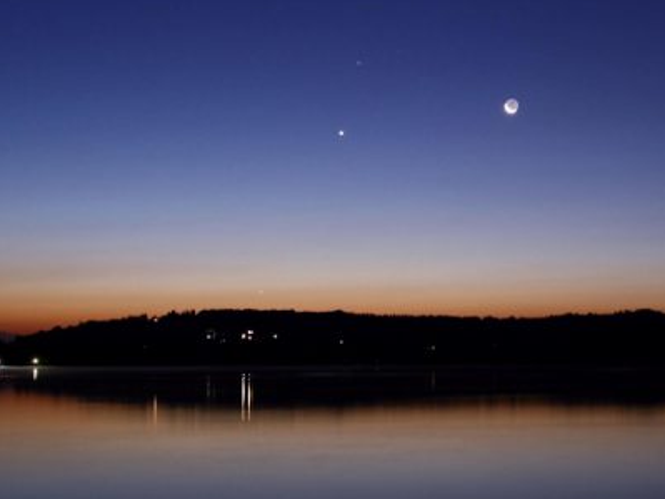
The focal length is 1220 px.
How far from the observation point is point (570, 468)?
115 ft

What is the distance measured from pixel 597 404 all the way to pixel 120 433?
102 ft

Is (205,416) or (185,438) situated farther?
(205,416)

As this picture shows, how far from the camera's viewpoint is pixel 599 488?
30.4 m

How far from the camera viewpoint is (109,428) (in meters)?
53.4

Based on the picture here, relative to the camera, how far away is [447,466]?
1401 inches

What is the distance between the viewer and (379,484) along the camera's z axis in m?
31.4

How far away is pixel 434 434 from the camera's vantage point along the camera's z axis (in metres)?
47.8

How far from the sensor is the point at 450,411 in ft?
210

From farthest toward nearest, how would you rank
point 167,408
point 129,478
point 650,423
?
point 167,408
point 650,423
point 129,478

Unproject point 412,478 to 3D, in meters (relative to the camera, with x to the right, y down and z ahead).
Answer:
(2.16, 6.19, 32.77)

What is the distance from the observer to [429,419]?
57.0 meters

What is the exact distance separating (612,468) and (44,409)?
42.7 metres

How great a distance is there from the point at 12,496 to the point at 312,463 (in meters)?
10.3

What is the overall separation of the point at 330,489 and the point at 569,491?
5.92 m

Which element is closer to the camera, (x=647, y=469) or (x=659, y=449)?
(x=647, y=469)

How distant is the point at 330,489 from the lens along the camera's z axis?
3032 centimetres

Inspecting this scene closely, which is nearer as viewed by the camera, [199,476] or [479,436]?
[199,476]

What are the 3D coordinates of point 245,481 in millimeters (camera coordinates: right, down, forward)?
(-2289, 6131, 32219)

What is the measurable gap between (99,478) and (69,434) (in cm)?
1710

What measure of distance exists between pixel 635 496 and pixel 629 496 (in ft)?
0.53

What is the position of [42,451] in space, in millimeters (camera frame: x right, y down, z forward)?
(-9892, 6901, 42007)

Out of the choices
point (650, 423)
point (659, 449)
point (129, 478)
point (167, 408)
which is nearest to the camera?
point (129, 478)
